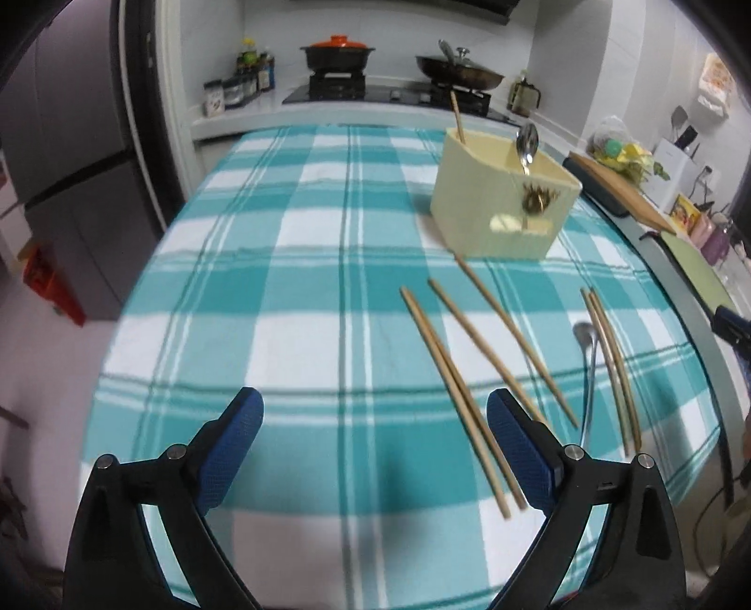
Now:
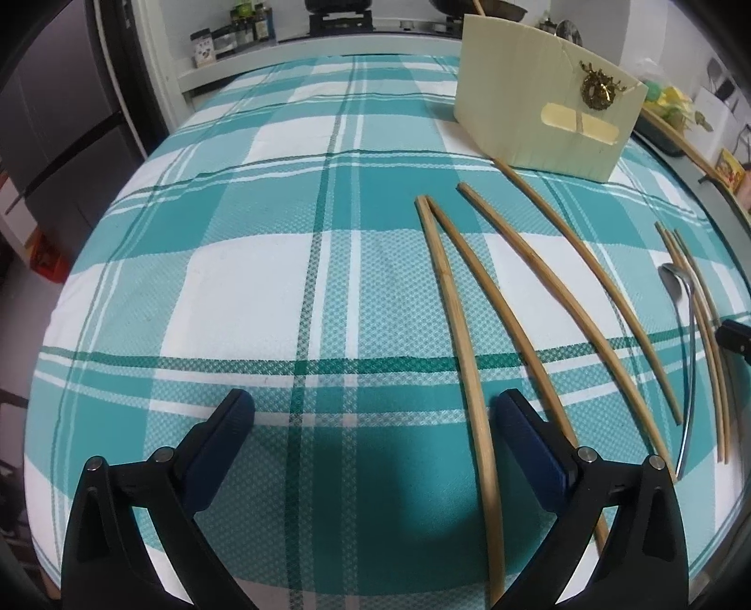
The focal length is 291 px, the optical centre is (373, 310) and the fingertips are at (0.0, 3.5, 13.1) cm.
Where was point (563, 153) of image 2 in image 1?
[506, 247]
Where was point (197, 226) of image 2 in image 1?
[253, 299]
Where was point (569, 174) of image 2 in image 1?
[511, 259]
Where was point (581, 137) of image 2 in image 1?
[520, 234]
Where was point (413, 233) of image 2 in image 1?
[399, 315]
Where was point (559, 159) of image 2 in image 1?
[504, 250]
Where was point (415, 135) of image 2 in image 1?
[401, 233]
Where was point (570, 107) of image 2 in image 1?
[513, 215]
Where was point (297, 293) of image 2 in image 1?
[335, 352]
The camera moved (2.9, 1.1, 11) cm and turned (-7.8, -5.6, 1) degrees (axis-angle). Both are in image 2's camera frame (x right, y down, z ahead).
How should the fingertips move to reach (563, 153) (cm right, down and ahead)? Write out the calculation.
In image 1: (506, 247)
Lens distortion: too large to triangulate
Depth ~ 18.1 cm
Right of the camera ~ 16.2 cm
Down from the camera ~ -13.4 cm
From the fingertips = (right, down, depth) - fingertips = (16.2, -13.4, 18.1) - (0.0, 3.5, 13.1) = (16.2, -16.9, 5.0) cm
Between the fingers? no
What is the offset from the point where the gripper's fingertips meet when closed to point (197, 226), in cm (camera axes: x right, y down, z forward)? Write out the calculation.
In image 1: (253, 299)
Lens distortion: too large to triangulate
Depth ~ 16.7 cm
Right of the camera ~ -12.0 cm
Down from the camera ~ -5.8 cm
From the fingertips = (right, down, depth) - fingertips = (-12.0, -5.8, 16.7) - (0.0, 3.5, 13.1) = (-12.0, -9.3, 3.6) cm
Between the fingers? no
